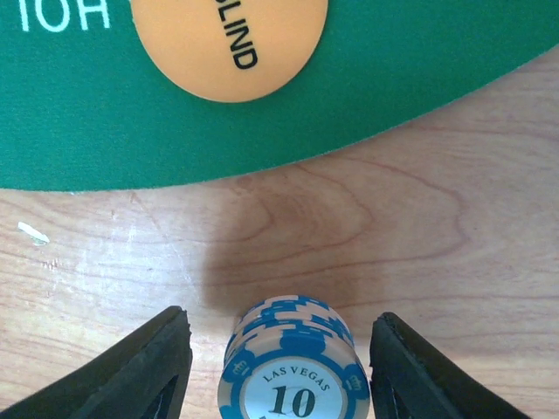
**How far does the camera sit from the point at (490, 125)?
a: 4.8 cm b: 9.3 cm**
b: 9.3 cm

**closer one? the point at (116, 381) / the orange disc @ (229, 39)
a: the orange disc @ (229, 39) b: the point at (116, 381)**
b: the point at (116, 381)

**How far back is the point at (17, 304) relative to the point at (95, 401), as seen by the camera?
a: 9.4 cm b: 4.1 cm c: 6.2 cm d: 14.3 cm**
c: 6.2 cm

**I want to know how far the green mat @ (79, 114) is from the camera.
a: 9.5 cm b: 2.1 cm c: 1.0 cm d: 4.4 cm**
a: 9.5 cm

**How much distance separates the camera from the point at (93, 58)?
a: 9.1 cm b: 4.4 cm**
a: 9.1 cm

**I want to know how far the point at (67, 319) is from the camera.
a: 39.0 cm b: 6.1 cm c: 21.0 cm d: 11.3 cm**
d: 11.3 cm

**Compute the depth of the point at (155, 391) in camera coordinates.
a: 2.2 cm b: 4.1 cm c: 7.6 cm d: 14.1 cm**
c: 7.6 cm

